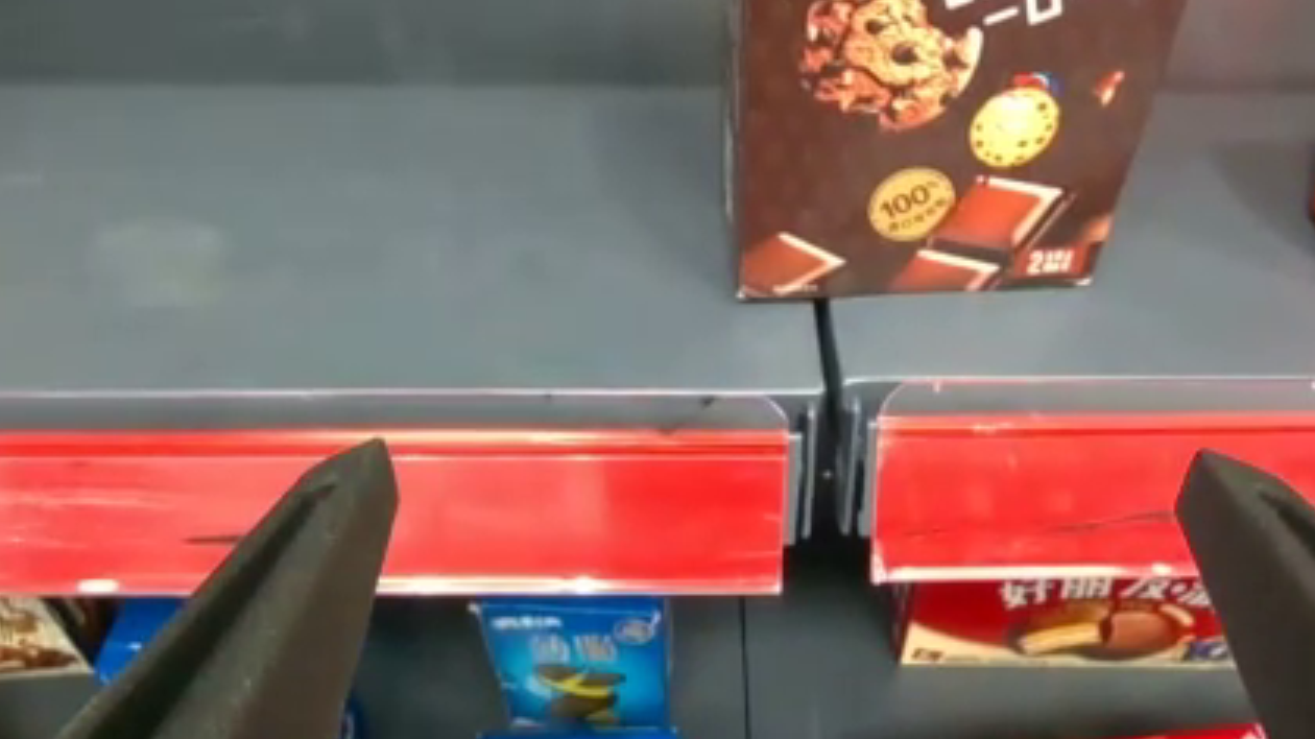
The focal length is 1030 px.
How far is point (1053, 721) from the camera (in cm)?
63.1
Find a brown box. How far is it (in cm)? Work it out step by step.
Position in the image: (947, 76)
Endpoints: (734, 122), (1144, 122)
Apparent size = 1144 − 734 = 410 px
Actual size ≈ 9.0 cm
Distance from the camera = focal length × actual size ÷ apparent size = 1030 × 9.0 ÷ 410 = 22.6 cm
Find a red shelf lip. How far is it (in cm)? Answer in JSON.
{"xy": [605, 508], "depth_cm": 24.0}
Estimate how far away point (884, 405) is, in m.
0.234
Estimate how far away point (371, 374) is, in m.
0.238
